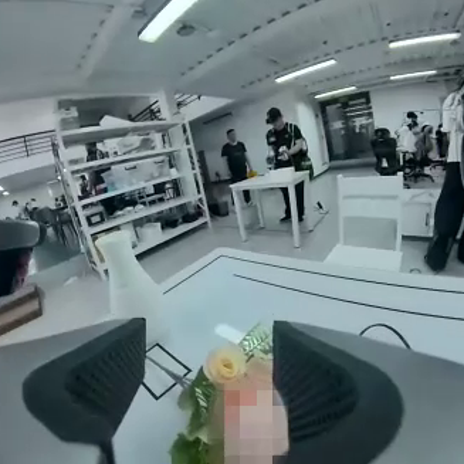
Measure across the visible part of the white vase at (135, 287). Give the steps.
True size ≈ 8.1 cm
Opposite edges: (109, 293), (155, 283)
Size in the image = √((155 - 109)² + (293 - 283)²) = 47 px
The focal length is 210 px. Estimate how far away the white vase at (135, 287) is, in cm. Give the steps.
Depth = focal length × true size / size in the image = 210 × 8.1 / 47 = 36.2 cm
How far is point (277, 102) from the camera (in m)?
5.179
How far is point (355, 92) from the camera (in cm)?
458.9
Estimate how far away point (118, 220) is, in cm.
276.0
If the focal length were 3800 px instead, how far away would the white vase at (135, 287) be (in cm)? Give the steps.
Depth = focal length × true size / size in the image = 3800 × 8.1 / 47 = 654.9 cm
